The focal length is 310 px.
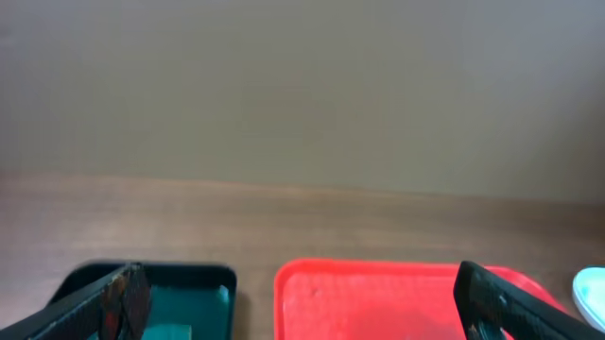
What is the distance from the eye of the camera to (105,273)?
35.2cm

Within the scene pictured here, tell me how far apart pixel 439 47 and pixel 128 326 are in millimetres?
599

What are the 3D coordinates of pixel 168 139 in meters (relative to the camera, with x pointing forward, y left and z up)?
(0.555, 0.245, 0.057)

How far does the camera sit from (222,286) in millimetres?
384

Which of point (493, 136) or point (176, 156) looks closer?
point (176, 156)

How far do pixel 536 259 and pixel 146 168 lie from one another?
29.07 inches

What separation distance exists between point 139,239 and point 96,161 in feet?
0.696

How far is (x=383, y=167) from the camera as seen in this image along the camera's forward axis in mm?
647

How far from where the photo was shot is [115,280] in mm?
80

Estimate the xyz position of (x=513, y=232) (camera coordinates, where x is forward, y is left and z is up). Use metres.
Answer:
(0.614, -0.424, -0.126)

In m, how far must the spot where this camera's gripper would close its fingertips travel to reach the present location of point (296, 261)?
0.353

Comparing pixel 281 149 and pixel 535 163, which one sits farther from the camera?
pixel 535 163

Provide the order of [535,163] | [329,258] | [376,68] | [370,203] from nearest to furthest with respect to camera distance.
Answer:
[329,258] → [376,68] → [370,203] → [535,163]

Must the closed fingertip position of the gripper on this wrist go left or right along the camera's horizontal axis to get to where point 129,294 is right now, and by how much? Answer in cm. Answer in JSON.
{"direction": "left", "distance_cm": 4.8}

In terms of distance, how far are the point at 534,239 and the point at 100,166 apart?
84.9 centimetres

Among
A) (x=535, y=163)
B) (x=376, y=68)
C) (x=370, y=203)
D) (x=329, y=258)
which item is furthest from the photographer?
(x=535, y=163)

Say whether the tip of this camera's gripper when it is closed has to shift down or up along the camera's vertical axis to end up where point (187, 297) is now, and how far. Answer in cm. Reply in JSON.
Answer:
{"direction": "down", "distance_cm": 12.1}

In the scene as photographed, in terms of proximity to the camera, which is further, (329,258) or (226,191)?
(226,191)

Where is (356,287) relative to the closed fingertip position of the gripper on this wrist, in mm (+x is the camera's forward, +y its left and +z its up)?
(331, -75, -129)

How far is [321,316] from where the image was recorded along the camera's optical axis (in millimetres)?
377

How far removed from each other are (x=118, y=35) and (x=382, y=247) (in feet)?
1.760

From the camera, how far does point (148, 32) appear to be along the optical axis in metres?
0.468

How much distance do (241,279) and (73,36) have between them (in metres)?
0.439

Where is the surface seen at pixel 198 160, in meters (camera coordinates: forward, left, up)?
(0.583, 0.199, 0.020)

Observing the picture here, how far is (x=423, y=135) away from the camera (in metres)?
0.622

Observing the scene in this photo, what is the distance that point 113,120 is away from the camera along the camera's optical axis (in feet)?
1.723

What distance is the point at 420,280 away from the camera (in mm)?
457
